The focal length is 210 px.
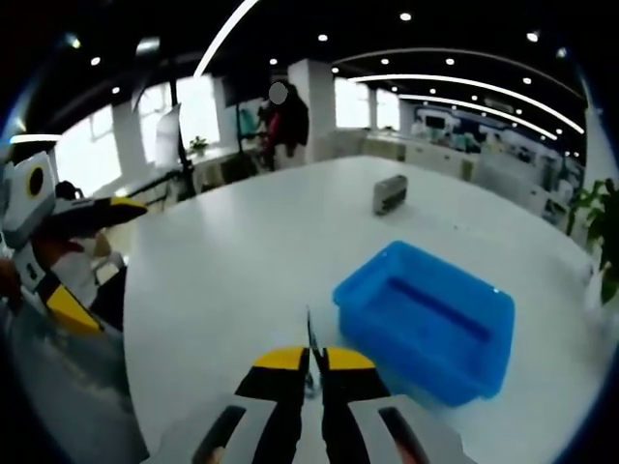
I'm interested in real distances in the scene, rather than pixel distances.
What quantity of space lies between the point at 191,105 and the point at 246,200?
4.017 m

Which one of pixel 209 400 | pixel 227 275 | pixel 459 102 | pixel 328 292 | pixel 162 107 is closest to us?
pixel 209 400

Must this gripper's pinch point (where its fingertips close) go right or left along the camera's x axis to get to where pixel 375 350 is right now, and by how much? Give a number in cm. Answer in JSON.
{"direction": "right", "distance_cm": 5.4}

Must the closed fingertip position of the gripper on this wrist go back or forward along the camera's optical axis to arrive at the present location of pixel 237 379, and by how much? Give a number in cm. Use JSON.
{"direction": "forward", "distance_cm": 2.9}

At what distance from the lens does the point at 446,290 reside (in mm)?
199

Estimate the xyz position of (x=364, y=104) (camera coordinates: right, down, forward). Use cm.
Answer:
(142.4, -389.5, 456.1)

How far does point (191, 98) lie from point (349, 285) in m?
4.475

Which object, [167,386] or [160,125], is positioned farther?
[160,125]

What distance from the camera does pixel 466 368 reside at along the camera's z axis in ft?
0.442

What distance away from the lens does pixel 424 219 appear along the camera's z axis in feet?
1.309

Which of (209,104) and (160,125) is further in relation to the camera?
(209,104)

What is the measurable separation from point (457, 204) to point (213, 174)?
278.4 centimetres

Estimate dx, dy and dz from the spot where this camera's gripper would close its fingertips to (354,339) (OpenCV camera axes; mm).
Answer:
(37, 30, 57)

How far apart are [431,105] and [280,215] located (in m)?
6.195

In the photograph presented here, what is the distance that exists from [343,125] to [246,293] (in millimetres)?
5353

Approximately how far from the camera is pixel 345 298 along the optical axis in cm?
17.0

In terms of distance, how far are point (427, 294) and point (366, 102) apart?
607.6 cm

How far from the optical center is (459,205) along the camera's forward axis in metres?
0.474

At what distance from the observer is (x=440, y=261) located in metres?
0.198

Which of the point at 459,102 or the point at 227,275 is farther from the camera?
the point at 459,102

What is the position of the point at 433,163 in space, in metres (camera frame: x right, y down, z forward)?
(1.486, -1.007, 2.054)

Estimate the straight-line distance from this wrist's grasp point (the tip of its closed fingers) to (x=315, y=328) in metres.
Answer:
0.084

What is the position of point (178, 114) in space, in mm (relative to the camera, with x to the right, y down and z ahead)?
(-476, -468, 500)

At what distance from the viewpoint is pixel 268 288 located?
10.14 inches

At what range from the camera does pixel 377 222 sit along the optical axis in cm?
39.2

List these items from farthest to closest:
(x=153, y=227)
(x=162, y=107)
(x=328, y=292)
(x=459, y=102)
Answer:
1. (x=459, y=102)
2. (x=162, y=107)
3. (x=153, y=227)
4. (x=328, y=292)

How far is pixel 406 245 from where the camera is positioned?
226 millimetres
